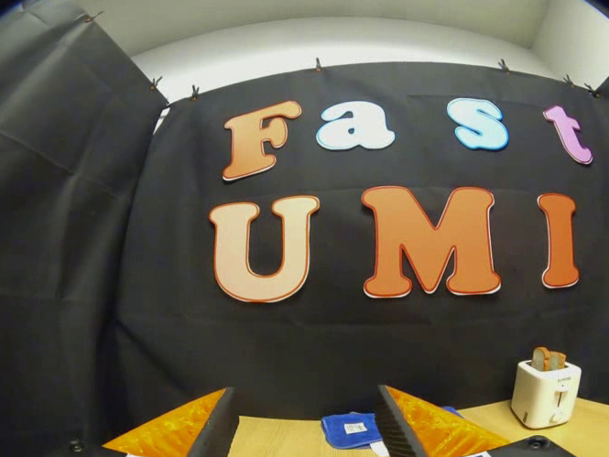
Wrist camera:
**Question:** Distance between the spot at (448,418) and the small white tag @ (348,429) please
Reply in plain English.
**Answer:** About 635 millimeters, straight-line.

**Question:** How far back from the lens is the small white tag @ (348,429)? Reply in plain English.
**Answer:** 536 millimeters or so.

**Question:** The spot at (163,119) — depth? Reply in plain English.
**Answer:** 1187 millimeters or so.

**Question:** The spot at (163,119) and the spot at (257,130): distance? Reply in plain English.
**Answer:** Roughly 561 millimeters in a straight line.

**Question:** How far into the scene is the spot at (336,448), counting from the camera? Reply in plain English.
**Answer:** About 455 millimeters.

